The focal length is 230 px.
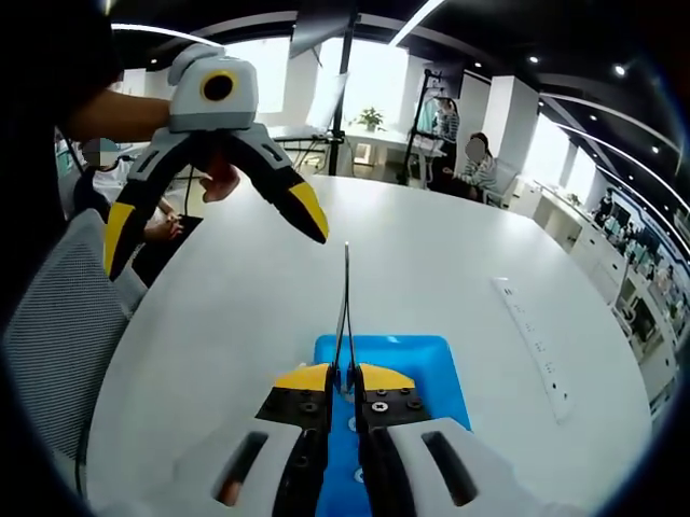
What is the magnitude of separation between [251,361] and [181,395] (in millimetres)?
89

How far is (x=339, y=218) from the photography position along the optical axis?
1.532 feet

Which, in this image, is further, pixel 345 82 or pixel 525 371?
pixel 345 82

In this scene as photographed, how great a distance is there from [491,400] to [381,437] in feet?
0.753

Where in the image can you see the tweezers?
[345, 307]

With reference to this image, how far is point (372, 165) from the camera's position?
3143 millimetres

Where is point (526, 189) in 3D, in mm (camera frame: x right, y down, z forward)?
(2451, -1015, 2258)

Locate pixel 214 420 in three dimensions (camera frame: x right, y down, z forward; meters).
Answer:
(-0.120, 0.143, 0.144)

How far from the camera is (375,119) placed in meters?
2.594

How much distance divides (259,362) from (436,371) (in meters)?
0.176

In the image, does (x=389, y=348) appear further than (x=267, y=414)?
Yes

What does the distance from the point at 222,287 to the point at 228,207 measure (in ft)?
0.850

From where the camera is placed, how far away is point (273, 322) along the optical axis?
24.8 centimetres

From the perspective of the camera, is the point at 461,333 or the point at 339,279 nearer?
the point at 461,333

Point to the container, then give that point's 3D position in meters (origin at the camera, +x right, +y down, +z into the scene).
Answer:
[431, 372], at (0.084, 0.107, 0.196)

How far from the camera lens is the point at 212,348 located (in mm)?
204

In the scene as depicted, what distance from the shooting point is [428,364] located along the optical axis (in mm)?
203

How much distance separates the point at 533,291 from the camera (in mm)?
358

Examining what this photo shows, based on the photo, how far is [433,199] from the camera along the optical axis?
661 millimetres
